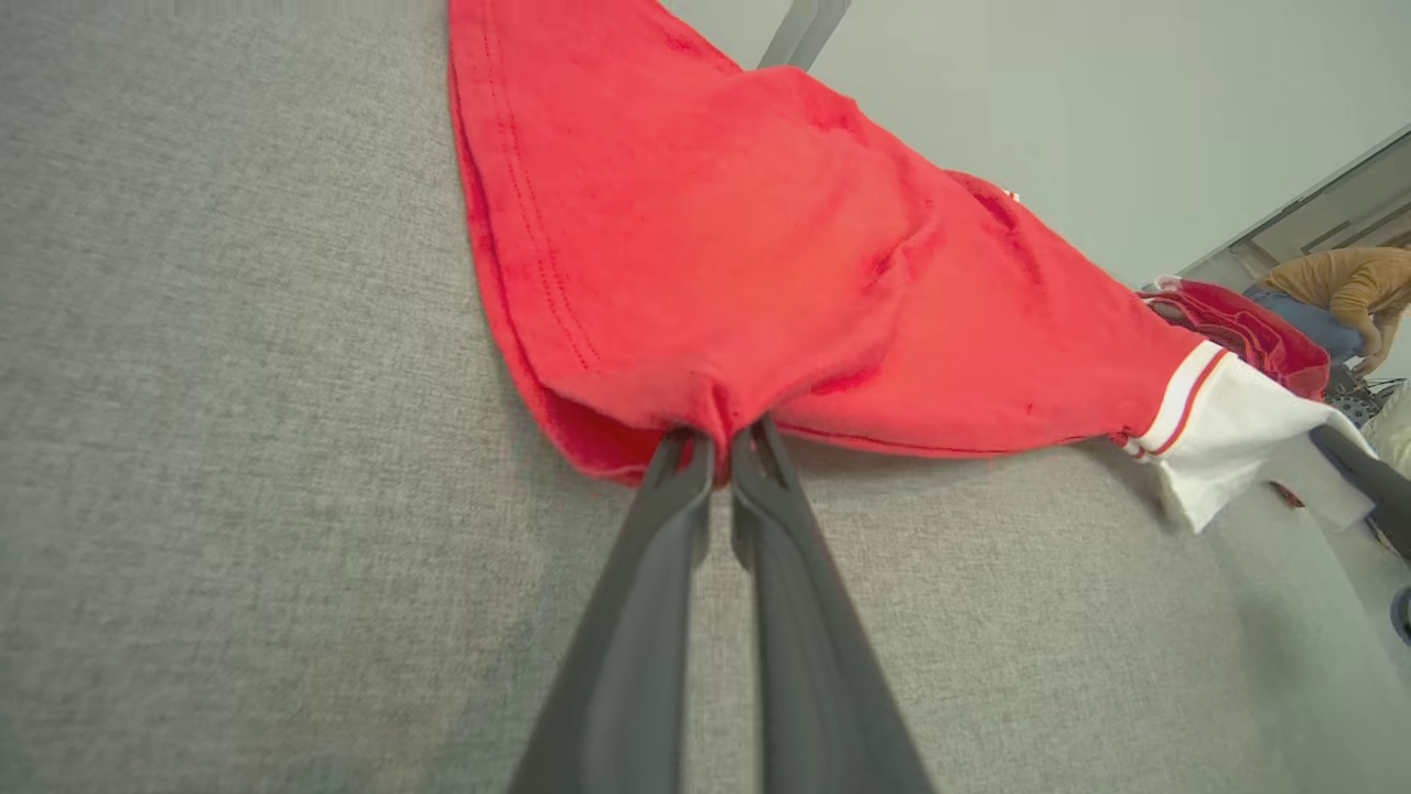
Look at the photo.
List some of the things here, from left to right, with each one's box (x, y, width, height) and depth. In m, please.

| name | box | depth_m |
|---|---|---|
| dark red cloth | [450, 0, 749, 481] | 0.195 |
| dark red cloth | [1143, 279, 188, 121] | 0.360 |

